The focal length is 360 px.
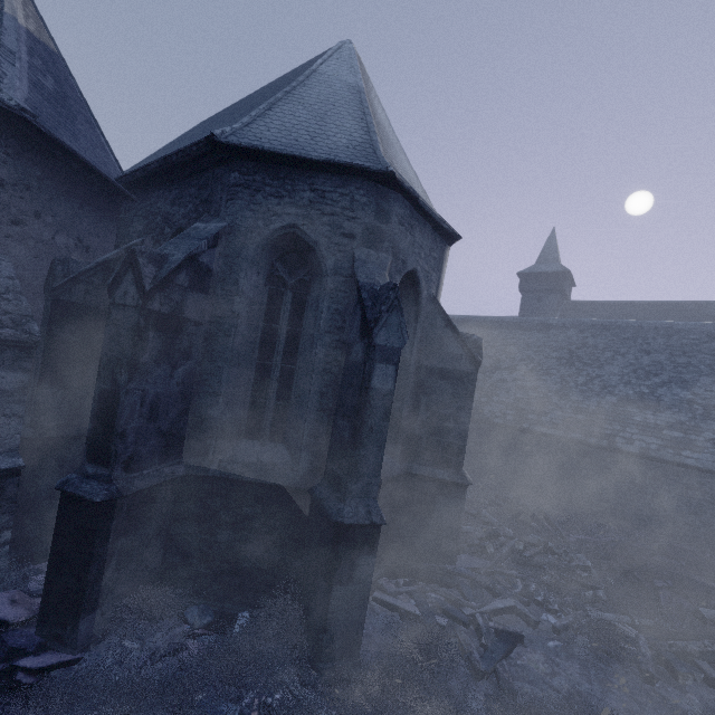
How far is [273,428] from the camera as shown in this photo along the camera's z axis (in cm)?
621

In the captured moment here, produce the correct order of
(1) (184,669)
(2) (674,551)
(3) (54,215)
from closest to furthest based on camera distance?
1. (1) (184,669)
2. (3) (54,215)
3. (2) (674,551)

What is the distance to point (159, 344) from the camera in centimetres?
484

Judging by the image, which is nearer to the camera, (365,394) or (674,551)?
(365,394)

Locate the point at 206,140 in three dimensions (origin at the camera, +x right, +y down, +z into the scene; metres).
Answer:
(-2.38, -3.42, 5.62)

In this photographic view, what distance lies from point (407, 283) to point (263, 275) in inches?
114

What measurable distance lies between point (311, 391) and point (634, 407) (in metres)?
15.1

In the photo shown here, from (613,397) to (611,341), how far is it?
14.5ft

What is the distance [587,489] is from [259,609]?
13704 millimetres

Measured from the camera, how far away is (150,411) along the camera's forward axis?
16.0 feet

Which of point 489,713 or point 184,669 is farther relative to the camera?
point 489,713

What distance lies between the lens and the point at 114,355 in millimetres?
4535

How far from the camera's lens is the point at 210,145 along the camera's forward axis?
5.67 meters

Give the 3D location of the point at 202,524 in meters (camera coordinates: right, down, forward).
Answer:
(-2.36, 2.54, 5.45)

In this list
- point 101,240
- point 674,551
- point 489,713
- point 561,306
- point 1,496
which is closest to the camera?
point 489,713

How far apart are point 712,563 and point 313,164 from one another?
46.9 ft

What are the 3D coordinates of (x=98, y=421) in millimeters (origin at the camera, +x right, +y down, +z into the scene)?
(-3278, 814, 4531)

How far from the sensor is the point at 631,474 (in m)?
13.2

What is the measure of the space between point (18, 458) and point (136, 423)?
7.35 feet

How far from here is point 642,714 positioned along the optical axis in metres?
5.18

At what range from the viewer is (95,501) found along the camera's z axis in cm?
420

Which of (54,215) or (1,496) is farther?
(54,215)

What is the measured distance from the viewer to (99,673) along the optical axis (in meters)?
4.25
